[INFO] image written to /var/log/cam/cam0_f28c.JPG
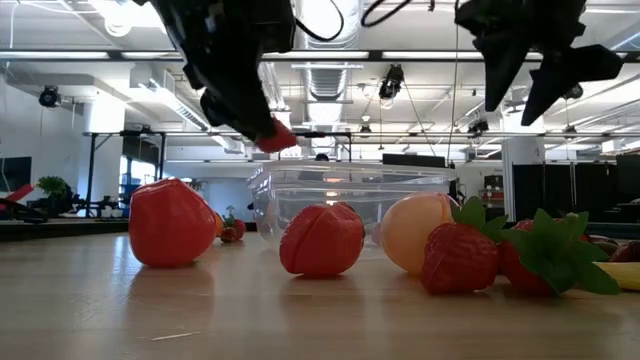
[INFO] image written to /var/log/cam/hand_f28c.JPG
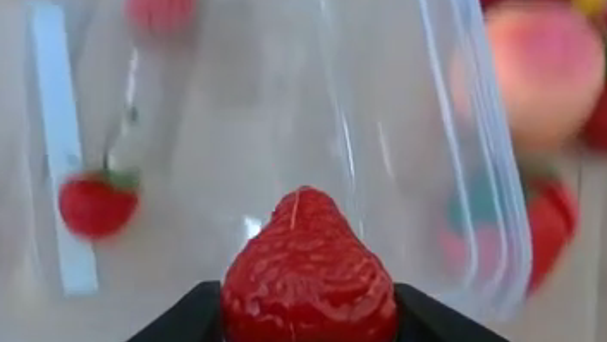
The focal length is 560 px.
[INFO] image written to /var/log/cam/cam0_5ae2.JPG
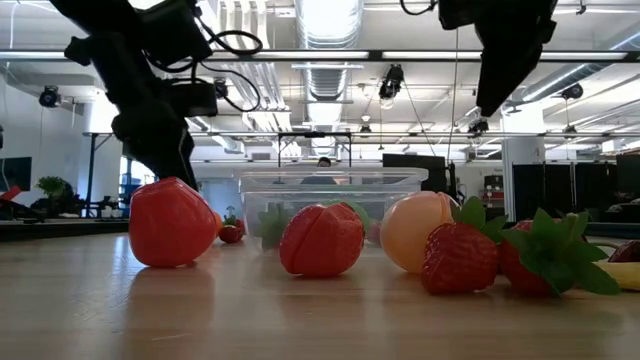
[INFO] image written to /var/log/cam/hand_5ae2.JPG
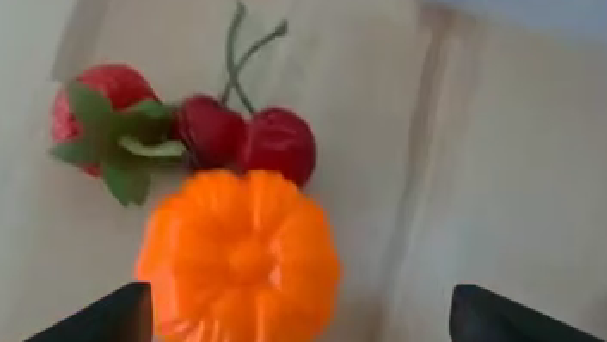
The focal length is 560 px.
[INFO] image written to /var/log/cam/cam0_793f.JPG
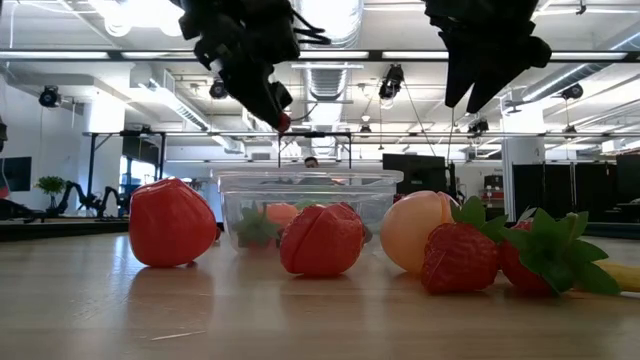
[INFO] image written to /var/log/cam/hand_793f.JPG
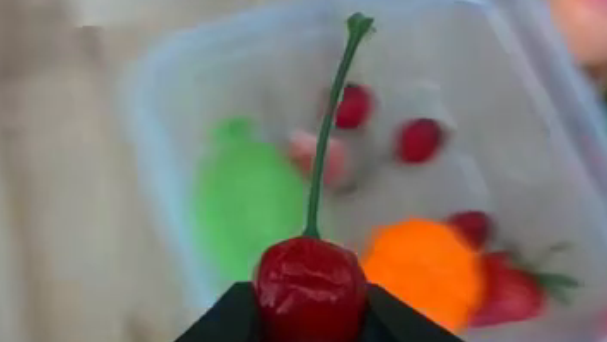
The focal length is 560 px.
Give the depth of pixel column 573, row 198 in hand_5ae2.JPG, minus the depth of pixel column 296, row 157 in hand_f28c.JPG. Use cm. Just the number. -5
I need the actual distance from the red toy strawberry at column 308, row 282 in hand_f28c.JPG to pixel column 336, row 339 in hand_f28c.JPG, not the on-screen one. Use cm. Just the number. 1
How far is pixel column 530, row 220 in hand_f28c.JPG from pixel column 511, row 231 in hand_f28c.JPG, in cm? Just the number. 4
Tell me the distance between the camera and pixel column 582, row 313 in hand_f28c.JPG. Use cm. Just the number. 23
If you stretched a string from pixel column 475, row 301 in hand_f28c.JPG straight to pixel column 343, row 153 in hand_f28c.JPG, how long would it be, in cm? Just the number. 9
